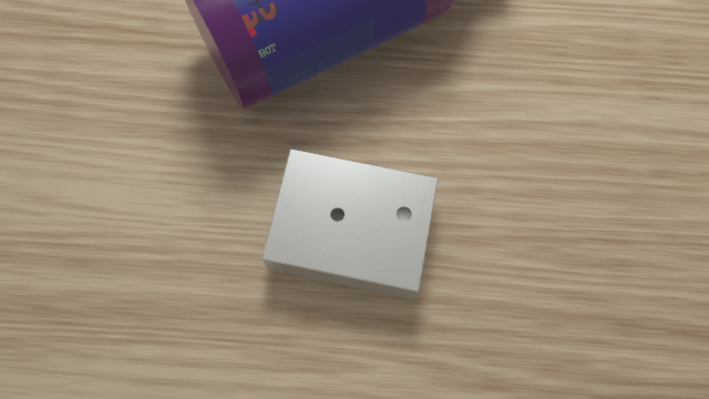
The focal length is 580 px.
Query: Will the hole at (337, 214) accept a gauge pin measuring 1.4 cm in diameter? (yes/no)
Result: no
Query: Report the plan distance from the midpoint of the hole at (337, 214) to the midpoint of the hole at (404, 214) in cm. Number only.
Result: 3.0
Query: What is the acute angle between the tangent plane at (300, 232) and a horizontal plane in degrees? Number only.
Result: 0
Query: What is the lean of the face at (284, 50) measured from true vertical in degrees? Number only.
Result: 30
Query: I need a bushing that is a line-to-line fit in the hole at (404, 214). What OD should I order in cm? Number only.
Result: 0.7
